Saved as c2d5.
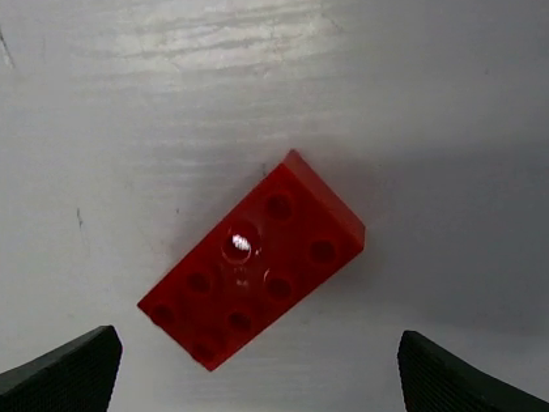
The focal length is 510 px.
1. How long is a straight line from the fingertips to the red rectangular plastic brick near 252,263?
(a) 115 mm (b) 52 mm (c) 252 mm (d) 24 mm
(d) 24 mm
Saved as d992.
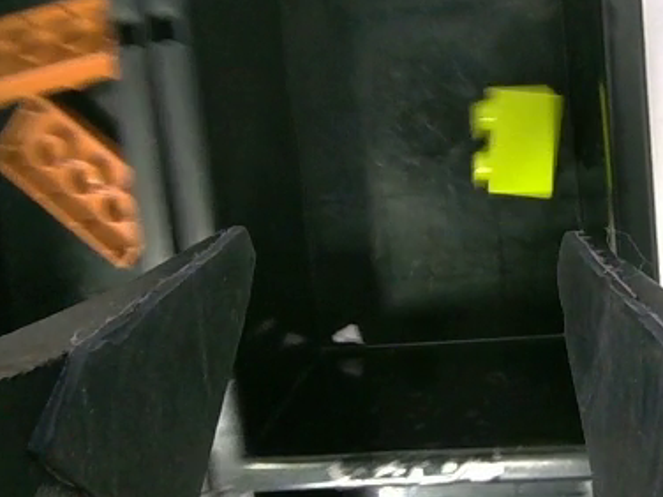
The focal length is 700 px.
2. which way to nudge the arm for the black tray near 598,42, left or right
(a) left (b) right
(b) right
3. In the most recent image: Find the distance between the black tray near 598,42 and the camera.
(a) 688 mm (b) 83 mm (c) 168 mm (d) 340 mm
(c) 168 mm
